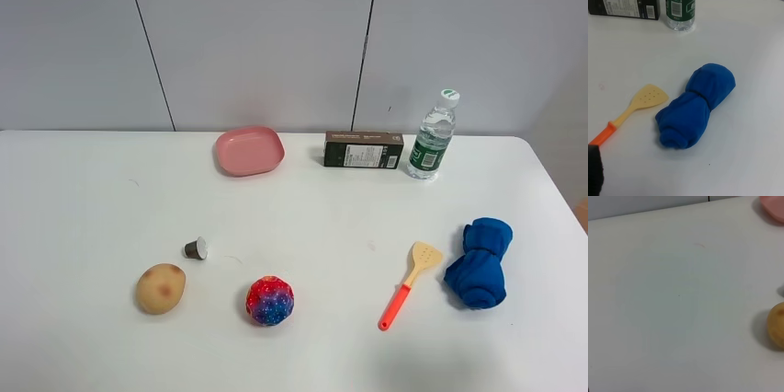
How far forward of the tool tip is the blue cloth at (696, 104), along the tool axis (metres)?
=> 0.24
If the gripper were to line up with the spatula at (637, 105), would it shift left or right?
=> left
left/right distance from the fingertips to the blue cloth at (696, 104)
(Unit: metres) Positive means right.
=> -0.01
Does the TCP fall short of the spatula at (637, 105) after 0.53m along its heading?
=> No
